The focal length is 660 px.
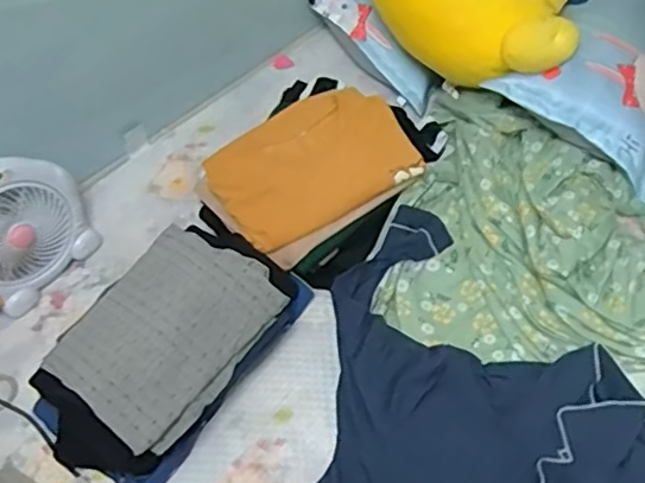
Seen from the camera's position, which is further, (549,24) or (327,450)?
(549,24)

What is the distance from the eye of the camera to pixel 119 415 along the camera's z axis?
994mm

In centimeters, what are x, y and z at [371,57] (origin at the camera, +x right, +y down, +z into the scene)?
(11.7, -43.3, 151.8)

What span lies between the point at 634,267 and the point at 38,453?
1.083 m

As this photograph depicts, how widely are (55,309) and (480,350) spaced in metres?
0.794

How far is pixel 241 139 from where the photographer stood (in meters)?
1.304

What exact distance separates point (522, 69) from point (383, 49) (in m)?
0.377

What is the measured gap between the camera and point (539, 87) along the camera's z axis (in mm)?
1246

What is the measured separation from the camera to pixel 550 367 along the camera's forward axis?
43.06 inches

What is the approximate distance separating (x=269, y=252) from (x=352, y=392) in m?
0.292

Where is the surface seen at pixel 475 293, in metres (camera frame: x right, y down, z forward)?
(0.286, 0.094, 1.213)

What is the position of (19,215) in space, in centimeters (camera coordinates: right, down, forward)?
(-54.4, -5.1, 122.6)

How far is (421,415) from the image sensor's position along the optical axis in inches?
41.77

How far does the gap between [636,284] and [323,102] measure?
26.75 inches

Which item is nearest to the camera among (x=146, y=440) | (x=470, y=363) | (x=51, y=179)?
(x=146, y=440)

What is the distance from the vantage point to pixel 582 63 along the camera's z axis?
123.7 centimetres

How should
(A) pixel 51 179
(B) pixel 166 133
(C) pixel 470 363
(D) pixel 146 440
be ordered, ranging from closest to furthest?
(D) pixel 146 440
(C) pixel 470 363
(A) pixel 51 179
(B) pixel 166 133

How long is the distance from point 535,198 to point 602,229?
0.136 m

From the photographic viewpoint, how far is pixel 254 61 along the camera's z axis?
1.663m

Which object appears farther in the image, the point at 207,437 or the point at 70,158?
the point at 70,158

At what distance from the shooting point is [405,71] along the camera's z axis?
4.883 ft

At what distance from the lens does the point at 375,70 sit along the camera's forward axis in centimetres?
153.6
